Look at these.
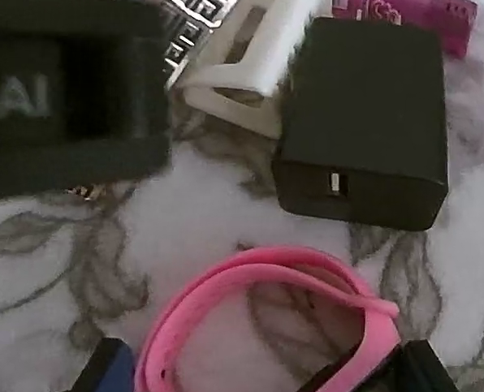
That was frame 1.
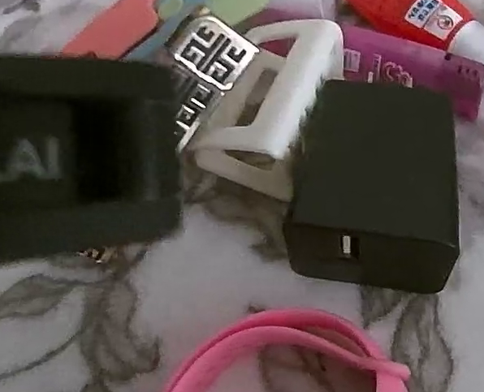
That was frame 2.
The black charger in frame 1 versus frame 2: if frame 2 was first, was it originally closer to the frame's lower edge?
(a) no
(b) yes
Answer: b
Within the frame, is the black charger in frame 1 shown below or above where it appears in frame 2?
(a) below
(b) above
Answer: b
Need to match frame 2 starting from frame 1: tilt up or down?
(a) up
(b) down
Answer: a
